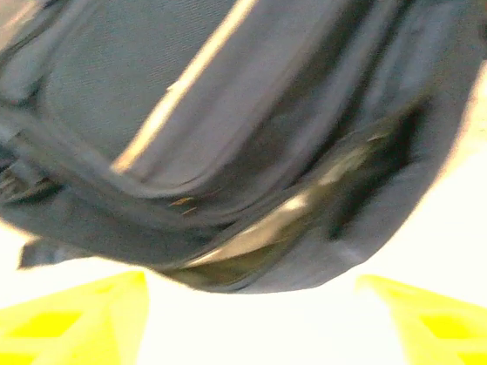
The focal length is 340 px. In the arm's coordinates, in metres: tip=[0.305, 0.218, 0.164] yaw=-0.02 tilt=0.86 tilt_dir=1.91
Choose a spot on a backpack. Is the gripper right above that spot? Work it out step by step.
Backpack: at (230, 78)
Going straight down, the gripper lands at: (337, 289)
Gap right in the image ≈ -0.035 m
Gap up in the image ≈ 0.110 m
Image right, in the arm's axes = (cos(yaw), sin(yaw)) = (cos(-0.02), sin(-0.02)) = (1.000, -0.020)
Image up, in the arm's axes = (-sin(yaw), cos(yaw)) = (0.020, 1.000)
Move = gap right * image right + gap up * image up = -0.035 * (1.000, -0.020) + 0.110 * (0.020, 1.000) = (-0.033, 0.111) m
New position = tip + move = (0.305, 0.218) + (-0.033, 0.111) = (0.272, 0.329) m
Length of the move = sqrt((-0.033)^2 + 0.111^2) = 0.116 m
Lined up (within 0.02 m)? 0.116 >= 0.02, so no
